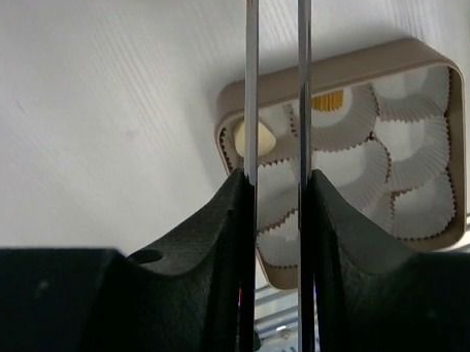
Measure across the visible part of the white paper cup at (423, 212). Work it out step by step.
True size ≈ 6.3 cm
Edge pixels: (393, 227), (454, 197)
Apparent size = √((454 - 393)² + (227 - 197)²) = 68 px
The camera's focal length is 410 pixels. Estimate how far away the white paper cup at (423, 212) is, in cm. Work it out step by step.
Depth = focal length · true size / apparent size = 410 · 6.3 / 68 = 38.0 cm
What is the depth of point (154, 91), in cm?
32.2
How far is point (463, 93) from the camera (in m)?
0.293
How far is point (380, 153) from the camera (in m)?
0.345
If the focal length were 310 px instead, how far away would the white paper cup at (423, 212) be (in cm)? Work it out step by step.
Depth = focal length · true size / apparent size = 310 · 6.3 / 68 = 28.7 cm
